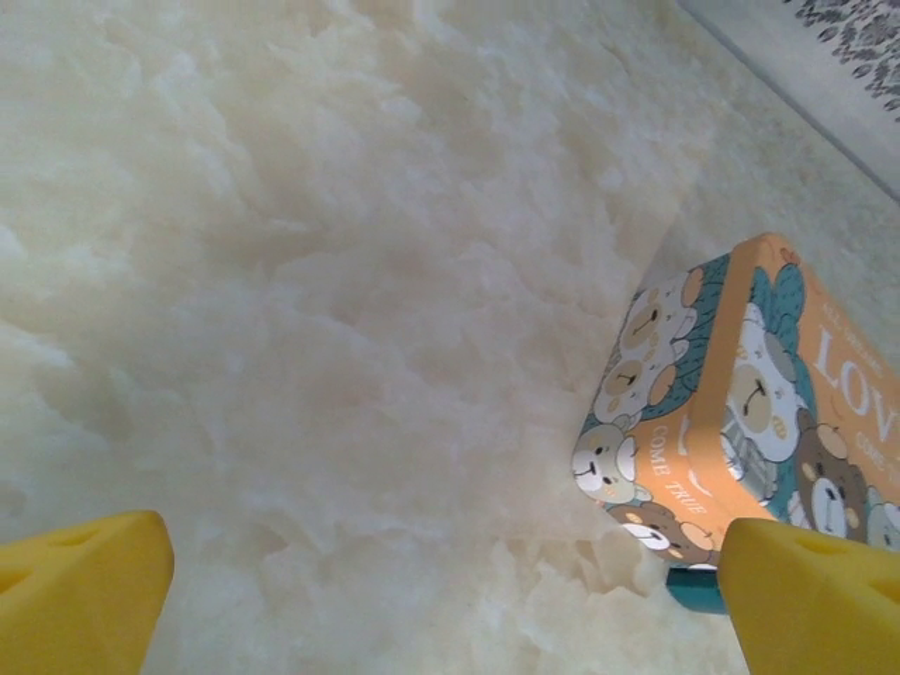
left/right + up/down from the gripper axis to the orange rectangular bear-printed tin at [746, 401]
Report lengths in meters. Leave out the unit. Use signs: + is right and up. 0.11, -0.03
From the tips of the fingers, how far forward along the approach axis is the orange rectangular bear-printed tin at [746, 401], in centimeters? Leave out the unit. 10
